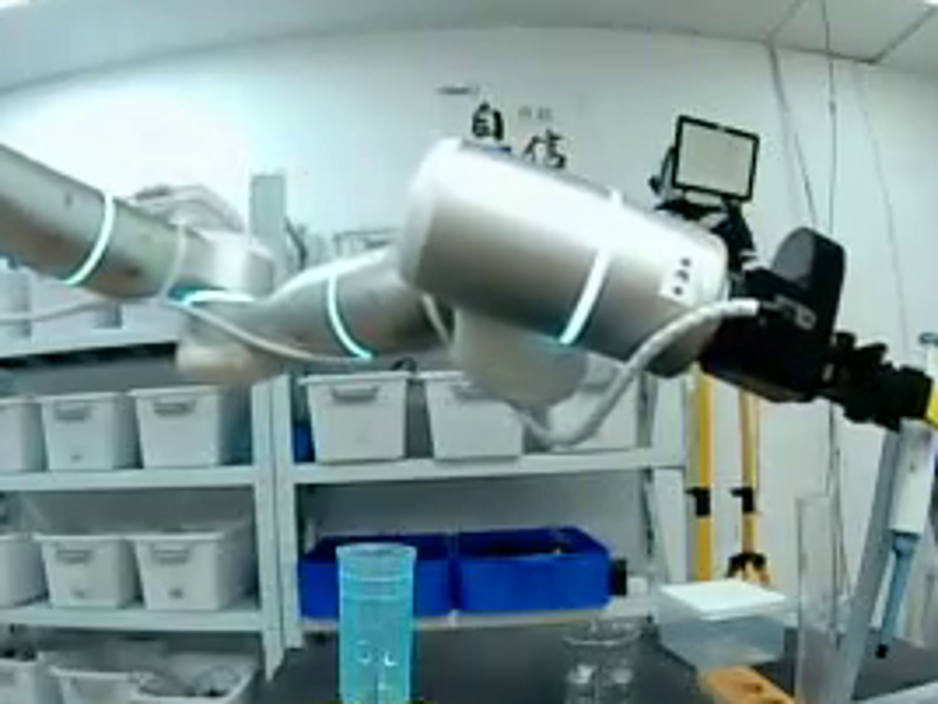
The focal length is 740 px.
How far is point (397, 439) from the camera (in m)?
1.99
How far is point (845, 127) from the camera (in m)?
2.47
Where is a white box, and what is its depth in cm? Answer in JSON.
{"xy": [351, 408], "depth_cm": 197.6}
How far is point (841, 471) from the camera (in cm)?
242.8
